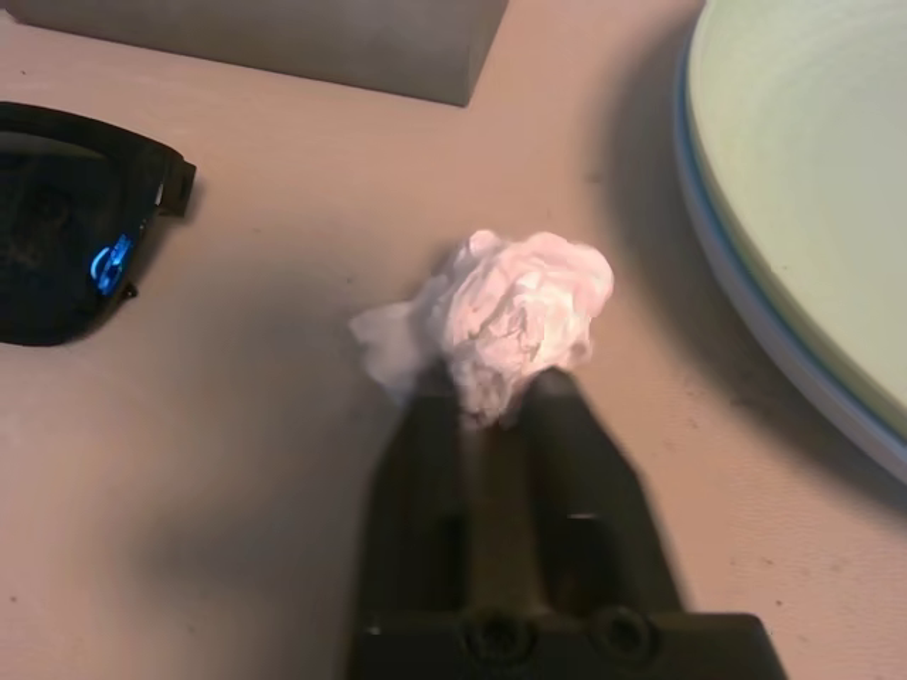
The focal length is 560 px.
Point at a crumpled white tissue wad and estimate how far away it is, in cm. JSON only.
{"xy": [517, 320], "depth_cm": 10.1}
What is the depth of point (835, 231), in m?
0.13
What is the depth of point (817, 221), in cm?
13.0
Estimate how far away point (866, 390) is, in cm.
9.2
